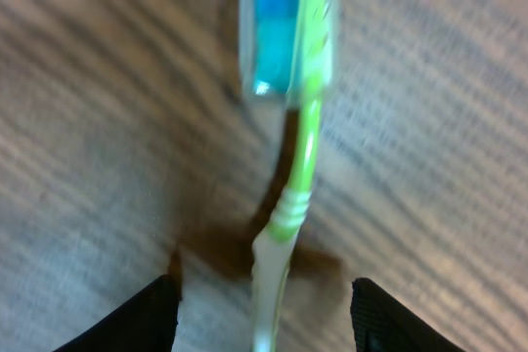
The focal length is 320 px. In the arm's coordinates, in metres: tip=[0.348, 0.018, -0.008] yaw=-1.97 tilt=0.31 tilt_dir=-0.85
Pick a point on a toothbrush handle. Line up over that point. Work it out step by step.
Toothbrush handle: pixel (289, 197)
Where the gripper would land: (261, 282)
Gap right in the picture ≈ 0.008 m
Gap up in the picture ≈ 0.028 m
Picture right, in the arm's axes = (cos(yaw), sin(yaw)) = (cos(-1.97), sin(-1.97)) = (-0.389, -0.921)
Picture up, in the arm's axes = (-sin(yaw), cos(yaw)) = (0.921, -0.389)
Move = gap right × picture right + gap up × picture up = 0.008 × (-0.389, -0.921) + 0.028 × (0.921, -0.389) = (0.023, -0.018) m
New position = tip + move = (0.348, 0.018) + (0.023, -0.018) = (0.371, 0.000) m
Length of the move = √(0.023² + (-0.018)²) = 0.029 m
Lined up before moving (within 0.02 m)? 0.029 ≥ 0.02, so no
